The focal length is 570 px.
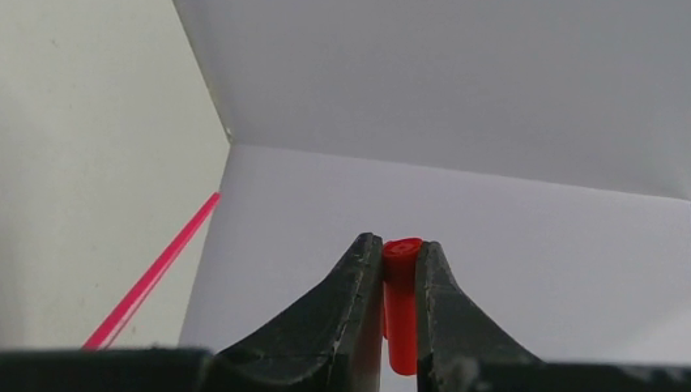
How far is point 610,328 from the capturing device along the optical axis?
0.97 meters

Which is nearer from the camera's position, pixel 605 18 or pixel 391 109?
pixel 605 18

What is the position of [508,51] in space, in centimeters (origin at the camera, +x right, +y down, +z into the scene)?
(23.1, -20.4, 77.1)

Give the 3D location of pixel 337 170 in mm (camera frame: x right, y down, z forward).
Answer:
(-12, -50, 1119)

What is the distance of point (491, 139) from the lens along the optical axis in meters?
0.97

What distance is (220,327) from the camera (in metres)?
0.99

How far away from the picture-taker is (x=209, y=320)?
0.99 m

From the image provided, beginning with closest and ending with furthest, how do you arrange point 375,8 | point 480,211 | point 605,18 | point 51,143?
point 51,143
point 605,18
point 375,8
point 480,211

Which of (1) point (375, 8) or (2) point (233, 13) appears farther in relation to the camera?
(2) point (233, 13)

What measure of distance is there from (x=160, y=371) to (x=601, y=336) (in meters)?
1.07

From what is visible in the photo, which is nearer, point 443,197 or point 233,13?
point 233,13

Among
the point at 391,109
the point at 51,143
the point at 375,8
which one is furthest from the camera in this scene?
the point at 391,109

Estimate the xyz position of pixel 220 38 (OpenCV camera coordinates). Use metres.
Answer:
(-0.185, -0.237, 0.877)

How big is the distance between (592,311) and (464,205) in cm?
30.6

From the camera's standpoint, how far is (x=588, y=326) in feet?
3.20

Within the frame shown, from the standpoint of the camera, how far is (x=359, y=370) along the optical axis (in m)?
0.09

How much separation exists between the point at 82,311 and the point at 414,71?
0.54 meters

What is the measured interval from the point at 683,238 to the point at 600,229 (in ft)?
0.55

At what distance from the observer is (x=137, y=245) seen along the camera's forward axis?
0.75 m

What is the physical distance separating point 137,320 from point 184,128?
0.909 feet

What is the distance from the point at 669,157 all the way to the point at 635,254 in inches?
8.24

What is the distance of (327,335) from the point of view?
0.08 metres

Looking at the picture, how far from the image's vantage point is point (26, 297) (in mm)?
540
